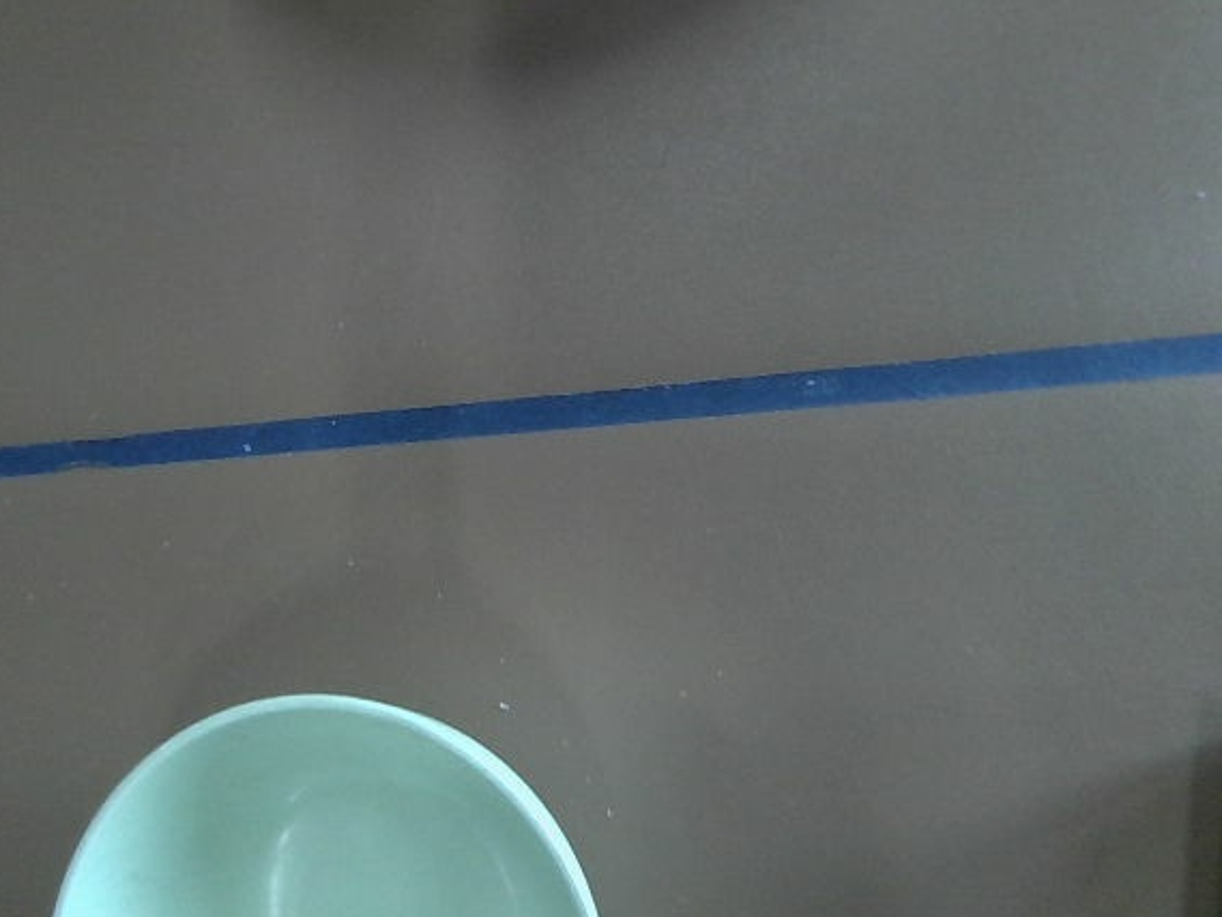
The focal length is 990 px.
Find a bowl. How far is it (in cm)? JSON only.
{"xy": [323, 842], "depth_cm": 27.4}
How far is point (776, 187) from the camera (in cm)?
27.5
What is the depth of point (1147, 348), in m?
0.25
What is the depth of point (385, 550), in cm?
28.8
